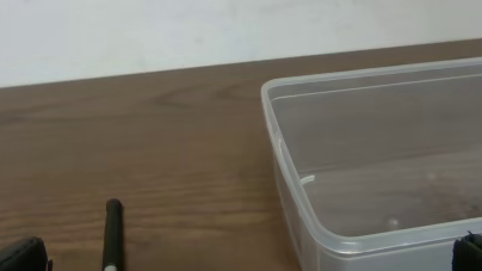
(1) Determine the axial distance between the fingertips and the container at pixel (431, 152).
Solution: ~27.8 centimeters.
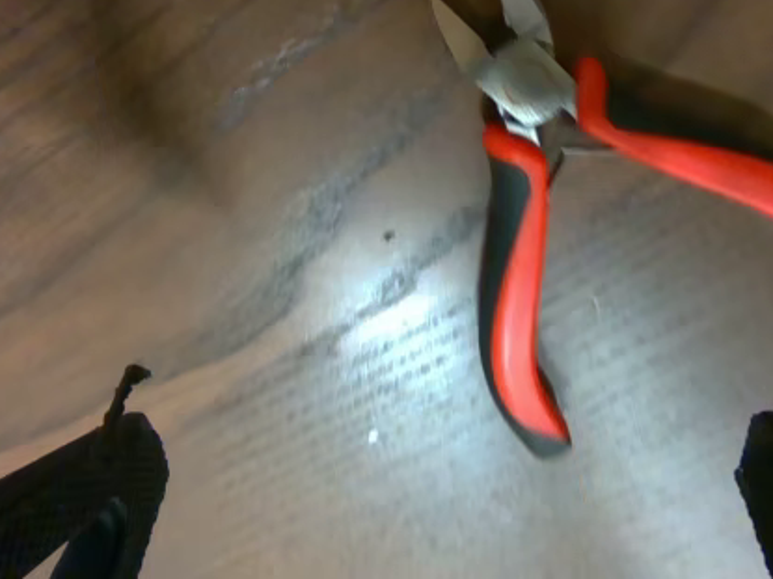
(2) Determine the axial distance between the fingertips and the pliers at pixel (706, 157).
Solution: ~3.7 centimeters.
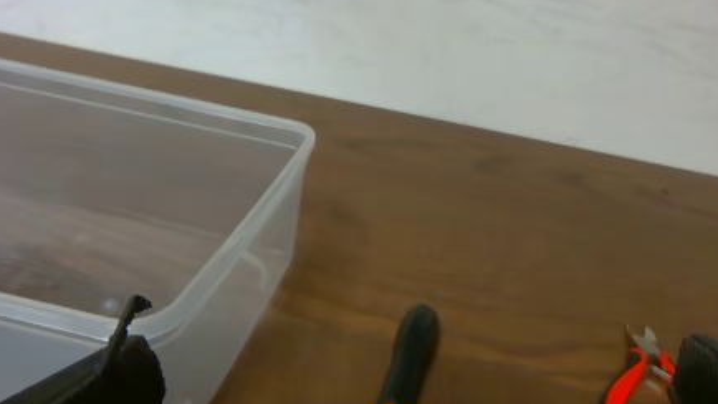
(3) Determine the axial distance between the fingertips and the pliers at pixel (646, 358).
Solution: ~19.2 centimeters.
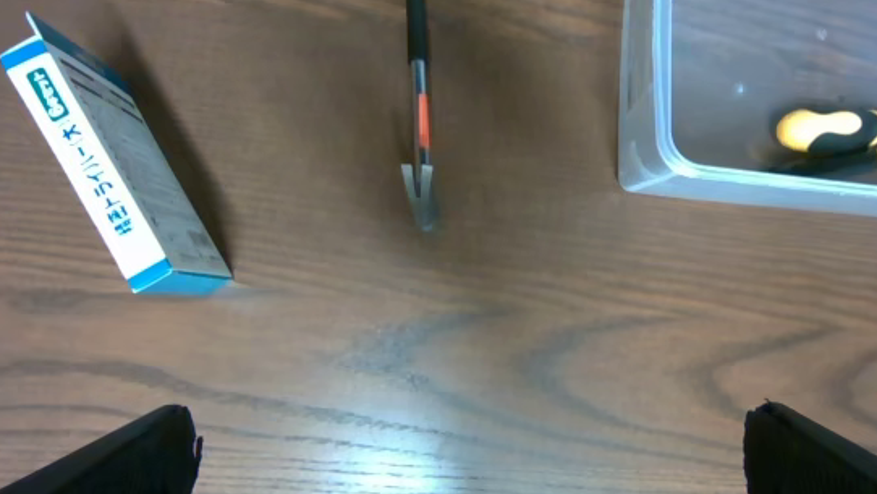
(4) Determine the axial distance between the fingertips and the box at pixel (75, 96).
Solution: ~18.4 centimeters.
